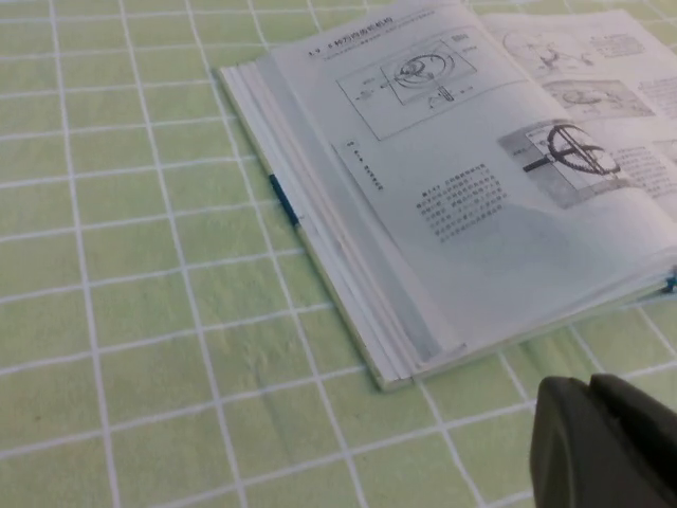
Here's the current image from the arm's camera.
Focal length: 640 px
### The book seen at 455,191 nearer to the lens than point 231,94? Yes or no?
Yes

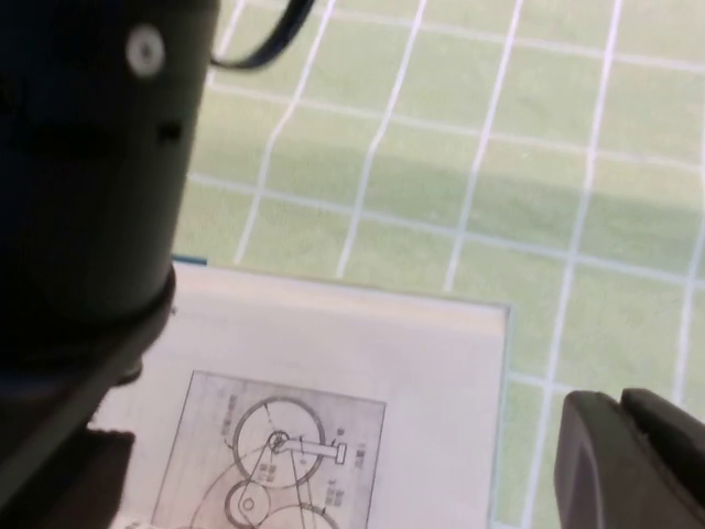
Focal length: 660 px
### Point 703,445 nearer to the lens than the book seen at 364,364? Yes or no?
Yes

